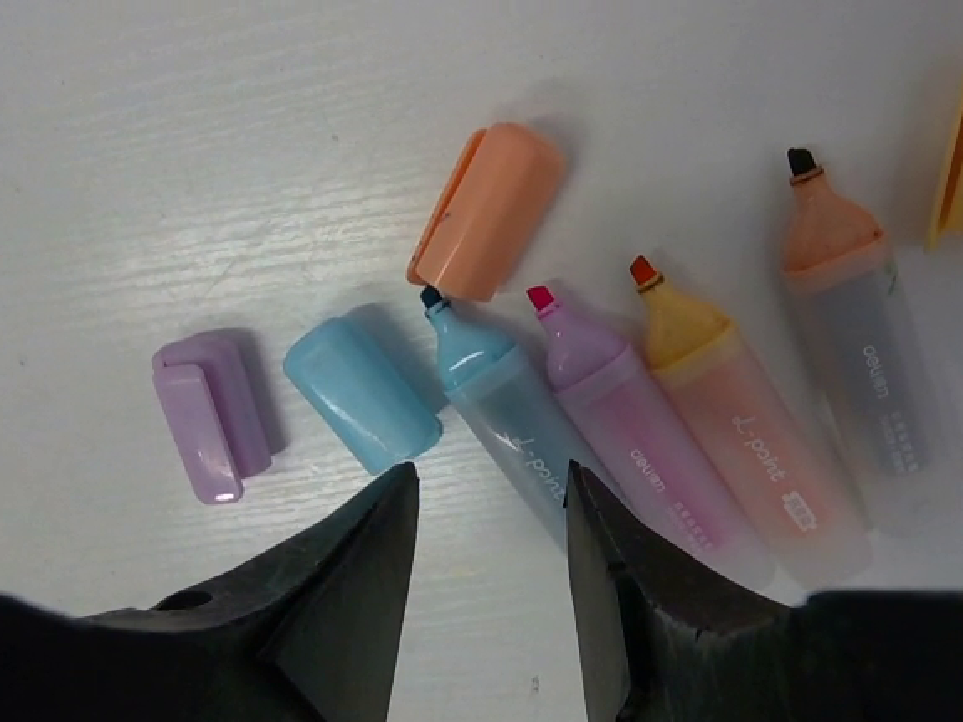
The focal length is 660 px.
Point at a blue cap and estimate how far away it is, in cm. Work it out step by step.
Location: (337, 364)
Edge pixels: (309, 333), (412, 457)
Span in the image = sqrt((412 - 309)^2 + (457 - 333)^2) = 161 px
True span: about 4.1 cm
Distance = focal length * true span / span in the image = 660 * 4.1 / 161 = 16.8 cm
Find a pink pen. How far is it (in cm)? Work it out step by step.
Location: (605, 389)
Edge pixels: (604, 464), (675, 416)
Span in the image = sqrt((675 - 604)^2 + (464 - 416)^2) = 86 px
True span: about 2.3 cm
Distance = focal length * true span / span in the image = 660 * 2.3 / 86 = 17.7 cm
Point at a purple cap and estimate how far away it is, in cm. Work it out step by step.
Location: (200, 372)
Edge pixels: (187, 339), (237, 499)
Span in the image = sqrt((237 - 187)^2 + (499 - 339)^2) = 168 px
True span: about 4.5 cm
Distance = focal length * true span / span in the image = 660 * 4.5 / 168 = 17.7 cm
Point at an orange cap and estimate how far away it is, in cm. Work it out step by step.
Location: (508, 175)
Edge pixels: (448, 295), (529, 131)
Span in the image = sqrt((529 - 448)^2 + (295 - 131)^2) = 183 px
True span: about 4.0 cm
Distance = focal length * true span / span in the image = 660 * 4.0 / 183 = 14.4 cm
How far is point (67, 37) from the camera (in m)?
0.161
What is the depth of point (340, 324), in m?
0.166
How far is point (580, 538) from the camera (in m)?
0.117
